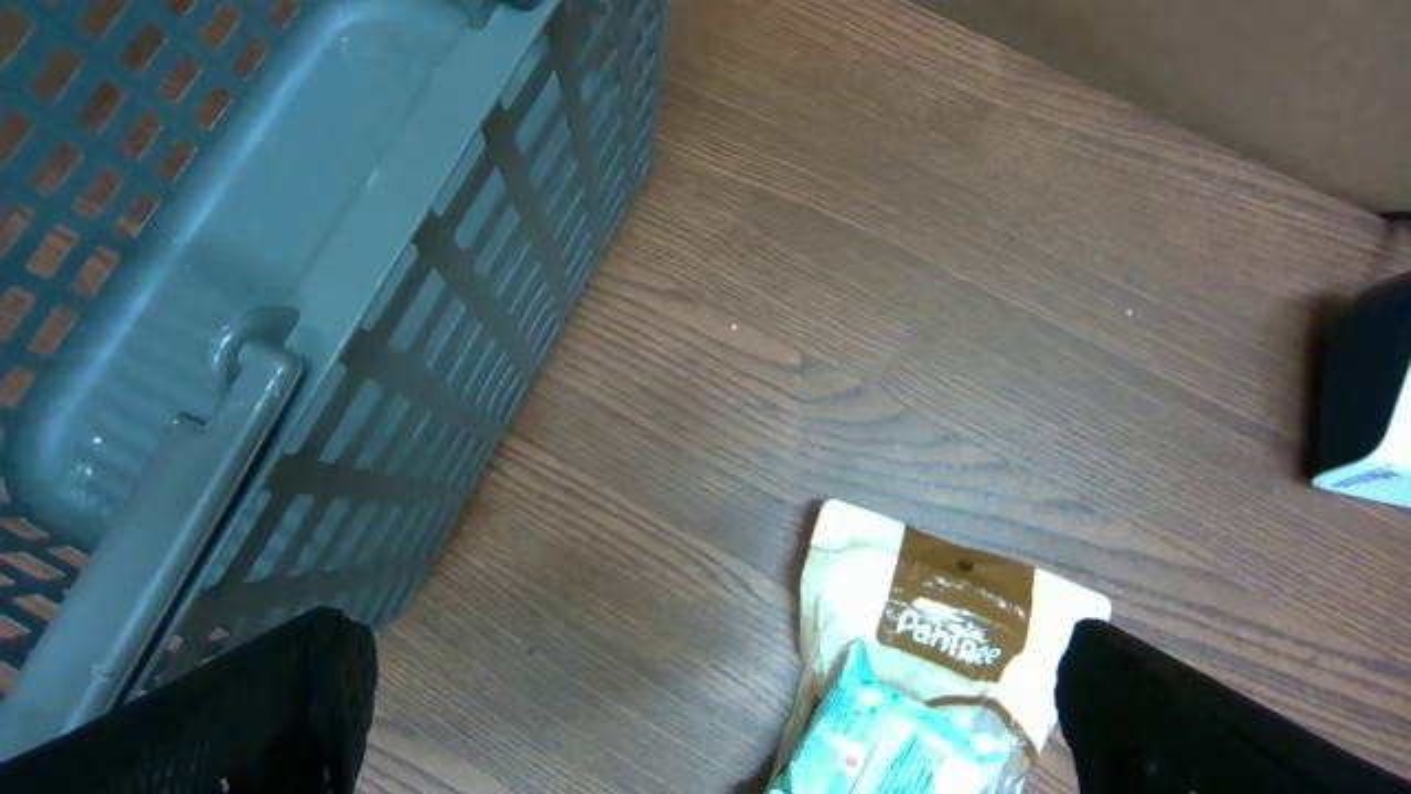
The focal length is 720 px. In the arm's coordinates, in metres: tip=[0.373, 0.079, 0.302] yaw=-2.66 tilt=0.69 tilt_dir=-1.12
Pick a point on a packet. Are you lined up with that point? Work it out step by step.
Packet: at (938, 620)
Spot straight below the gripper: (686, 587)
Error right in the image: about 0.124 m
Error up in the image: about -0.013 m
Image right, in the arm's axes = (cos(yaw), sin(yaw)) = (cos(-2.66), sin(-2.66)) = (-0.886, -0.463)
Image up, in the arm's axes = (-sin(yaw), cos(yaw)) = (0.463, -0.886)
Move = error right * image right + error up * image up = 0.124 * (-0.886, -0.463) + (-0.013) * (0.463, -0.886) = (-0.116, -0.046) m
New position = tip + move = (0.373, 0.079) + (-0.116, -0.046) = (0.257, 0.033) m
Distance to move = sqrt((-0.116)^2 + (-0.046)^2) = 0.125 m
Lined up (within 0.02 m)? 0.125 >= 0.02, so no
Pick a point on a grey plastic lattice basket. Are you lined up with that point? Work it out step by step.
Grey plastic lattice basket: at (320, 186)
Spot straight below the gripper: (686, 587)
Error right in the image: about -0.220 m
Error up in the image: about 0.226 m
Image right, in the arm's axes = (cos(yaw), sin(yaw)) = (cos(-2.66), sin(-2.66)) = (-0.886, -0.463)
Image up, in the arm's axes = (-sin(yaw), cos(yaw)) = (0.463, -0.886)
Move = error right * image right + error up * image up = -0.220 * (-0.886, -0.463) + 0.226 * (0.463, -0.886) = (0.300, -0.098) m
New position = tip + move = (0.373, 0.079) + (0.300, -0.098) = (0.673, -0.019) m
Distance to move = sqrt(0.300^2 + (-0.098)^2) = 0.316 m
Lined up (within 0.02 m)? 0.316 >= 0.02, so no
